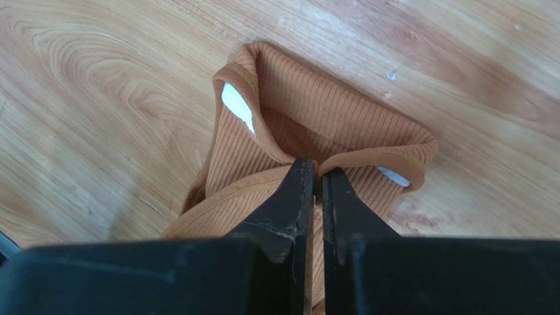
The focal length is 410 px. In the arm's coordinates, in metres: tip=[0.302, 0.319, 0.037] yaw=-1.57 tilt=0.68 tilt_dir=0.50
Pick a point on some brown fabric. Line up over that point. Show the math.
Brown fabric: at (318, 124)
Spot straight below the gripper: (341, 150)
Offset right in the image ~ -0.008 m
Offset up in the image ~ 0.013 m
Image right, in the arm's axes = (cos(yaw), sin(yaw)) = (cos(-1.57), sin(-1.57)) = (0.001, -1.000)
Image up, in the arm's axes = (-sin(yaw), cos(yaw)) = (1.000, 0.001)
Move = offset right * image right + offset up * image up = -0.008 * (0.001, -1.000) + 0.013 * (1.000, 0.001) = (0.013, 0.008) m
Goal = tip + move = (0.302, 0.319) + (0.013, 0.008) = (0.315, 0.327) m
Distance to move = sqrt(0.013**2 + 0.008**2) = 0.015 m
Lined up to begin with (within 0.02 m)? 0.015 < 0.02, so yes
